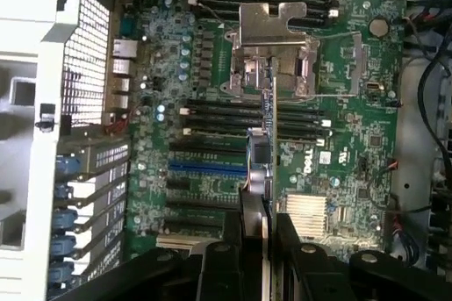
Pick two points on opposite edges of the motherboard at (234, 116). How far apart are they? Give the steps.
Physical span ≈ 28.5 cm
Edges: (131, 116), (396, 118)
Apparent span = √((396 − 131)² + (118 − 116)²) = 265 px
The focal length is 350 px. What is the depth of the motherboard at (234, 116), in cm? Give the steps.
Depth = focal length × physical span ÷ apparent span = 350 × 28.5 ÷ 265 = 37.6 cm
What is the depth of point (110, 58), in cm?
33.8
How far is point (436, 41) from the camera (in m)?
0.379
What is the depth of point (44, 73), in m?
0.223
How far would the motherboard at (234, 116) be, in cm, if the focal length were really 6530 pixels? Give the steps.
Depth = focal length × physical span ÷ apparent span = 6530 × 28.5 ÷ 265 = 702.3 cm
